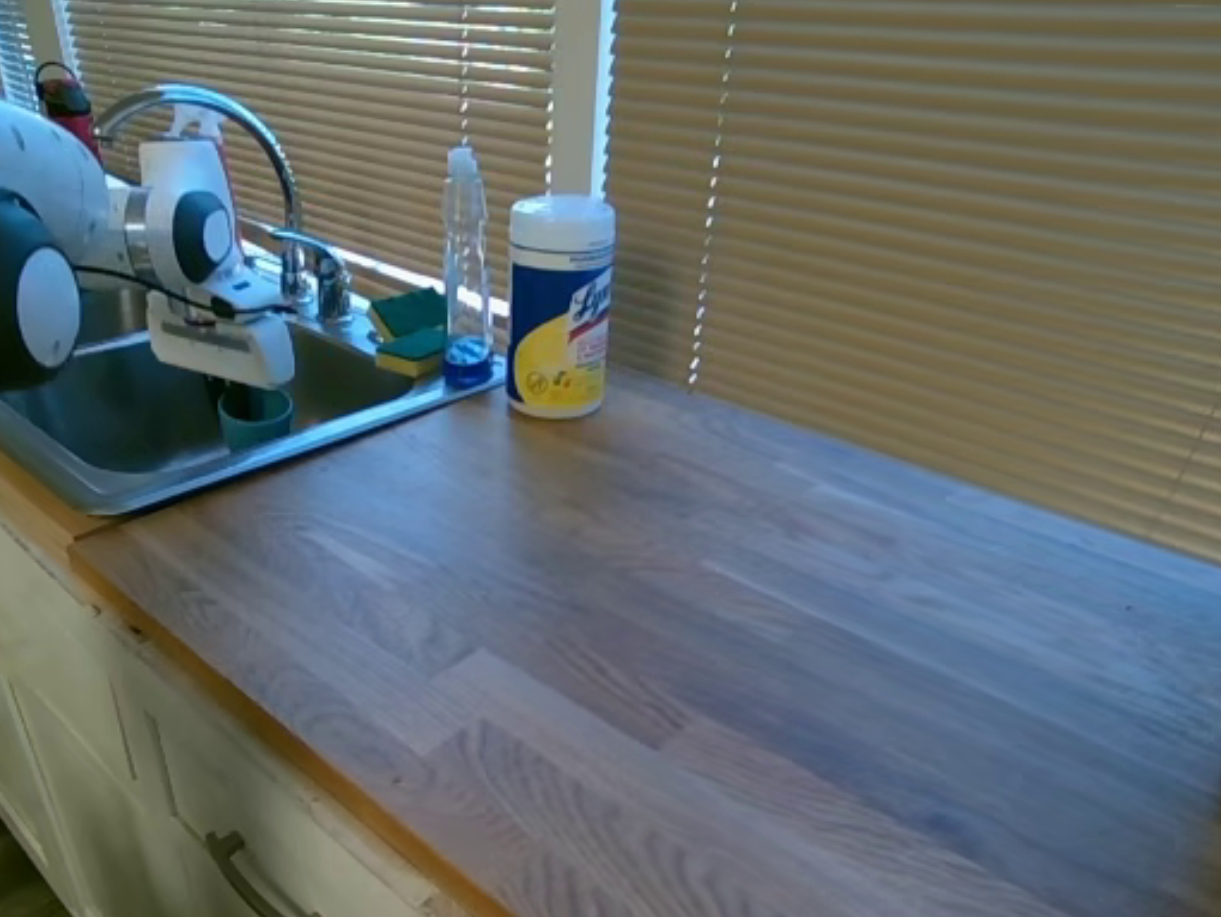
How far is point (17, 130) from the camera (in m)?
0.591
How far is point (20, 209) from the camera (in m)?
0.530
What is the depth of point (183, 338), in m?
1.068
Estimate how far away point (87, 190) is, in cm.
65.8
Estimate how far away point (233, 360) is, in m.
1.036
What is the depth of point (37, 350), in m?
0.536
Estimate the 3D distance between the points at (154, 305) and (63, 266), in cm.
55.1
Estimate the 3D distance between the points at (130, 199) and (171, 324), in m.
0.217
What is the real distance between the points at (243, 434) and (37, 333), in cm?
59.1
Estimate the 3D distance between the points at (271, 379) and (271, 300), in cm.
8.2
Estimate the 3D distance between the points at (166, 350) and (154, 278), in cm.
20.8
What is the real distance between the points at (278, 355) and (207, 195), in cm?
17.7
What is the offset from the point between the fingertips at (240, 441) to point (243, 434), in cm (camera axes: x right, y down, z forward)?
0.6, -0.7, -1.3
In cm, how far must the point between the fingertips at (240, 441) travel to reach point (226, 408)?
5.0
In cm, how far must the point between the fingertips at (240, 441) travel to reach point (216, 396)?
6.3
